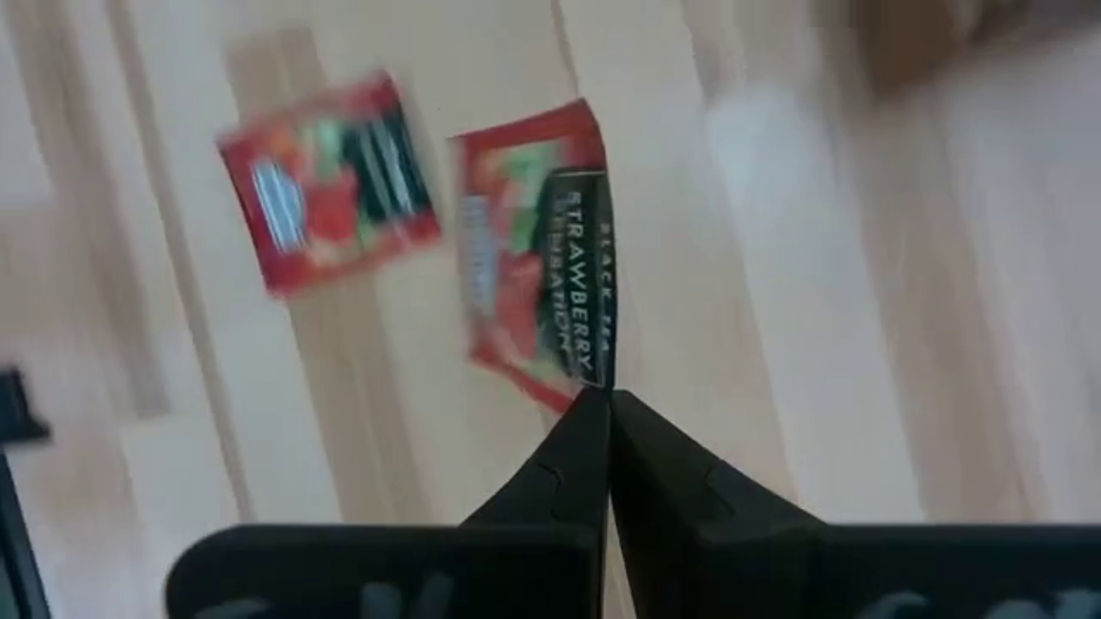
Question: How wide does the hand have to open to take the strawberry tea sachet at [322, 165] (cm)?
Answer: roughly 7.3 cm

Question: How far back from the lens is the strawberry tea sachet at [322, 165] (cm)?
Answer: I'd estimate 21.7 cm.

